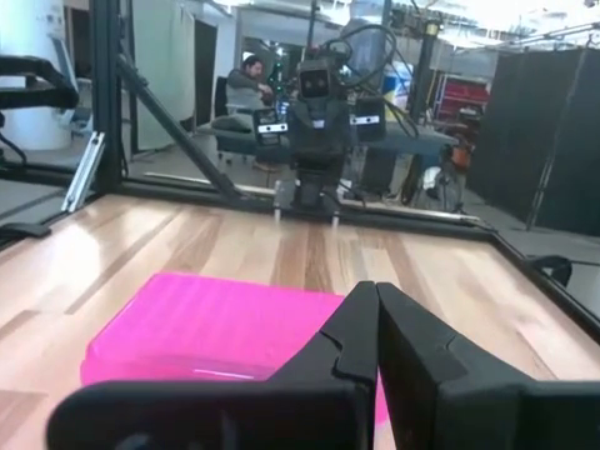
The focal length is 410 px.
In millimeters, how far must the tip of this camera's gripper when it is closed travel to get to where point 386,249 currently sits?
573

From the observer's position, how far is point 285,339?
0.982 feet

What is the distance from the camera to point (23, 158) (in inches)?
33.37

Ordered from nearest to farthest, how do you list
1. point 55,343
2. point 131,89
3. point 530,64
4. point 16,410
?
point 16,410 → point 55,343 → point 131,89 → point 530,64

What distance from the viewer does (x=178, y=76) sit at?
4.105 meters

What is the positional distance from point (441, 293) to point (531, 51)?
4.086 meters

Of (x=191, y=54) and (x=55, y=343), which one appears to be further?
(x=191, y=54)

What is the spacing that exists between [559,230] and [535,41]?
189.4cm

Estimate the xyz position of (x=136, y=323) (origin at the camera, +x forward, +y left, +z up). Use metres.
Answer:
(0.302, 0.116, -0.071)

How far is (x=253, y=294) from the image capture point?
0.357 metres

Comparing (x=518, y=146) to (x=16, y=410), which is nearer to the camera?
(x=16, y=410)

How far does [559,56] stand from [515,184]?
1.172m

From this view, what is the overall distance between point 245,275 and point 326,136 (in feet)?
0.724

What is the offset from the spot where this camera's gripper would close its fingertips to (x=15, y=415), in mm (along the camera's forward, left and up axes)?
(187, 215, -112)

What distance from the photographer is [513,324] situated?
1.573 feet

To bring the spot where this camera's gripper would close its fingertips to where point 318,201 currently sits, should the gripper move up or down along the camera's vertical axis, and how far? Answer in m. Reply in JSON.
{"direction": "up", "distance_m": 0.062}

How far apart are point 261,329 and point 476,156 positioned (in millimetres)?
4602

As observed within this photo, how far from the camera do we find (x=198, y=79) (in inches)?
166.34

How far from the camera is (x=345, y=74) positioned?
1.995 feet

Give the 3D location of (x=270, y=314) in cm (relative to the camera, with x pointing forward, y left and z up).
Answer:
(32.9, 2.3, -7.2)

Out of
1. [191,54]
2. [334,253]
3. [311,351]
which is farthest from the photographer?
[191,54]

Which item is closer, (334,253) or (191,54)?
(334,253)

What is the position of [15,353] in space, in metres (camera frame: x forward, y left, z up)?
(0.353, 0.233, -0.106)

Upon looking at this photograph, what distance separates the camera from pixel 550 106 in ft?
11.215

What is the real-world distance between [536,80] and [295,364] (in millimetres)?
4368

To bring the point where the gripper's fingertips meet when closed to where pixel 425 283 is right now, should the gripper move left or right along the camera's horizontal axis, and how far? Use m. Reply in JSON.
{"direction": "right", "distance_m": 0.159}

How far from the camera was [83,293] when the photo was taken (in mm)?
449
